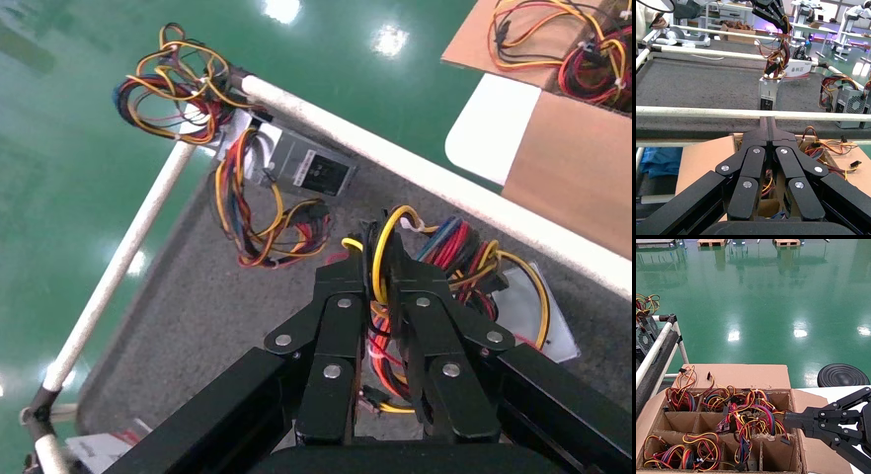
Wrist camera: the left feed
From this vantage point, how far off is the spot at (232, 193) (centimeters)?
46.3
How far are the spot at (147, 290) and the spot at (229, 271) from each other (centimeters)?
18.8
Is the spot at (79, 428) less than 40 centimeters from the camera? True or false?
false
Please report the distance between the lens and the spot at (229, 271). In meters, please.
0.695
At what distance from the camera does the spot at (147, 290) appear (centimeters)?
78.1
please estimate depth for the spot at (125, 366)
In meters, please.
0.769
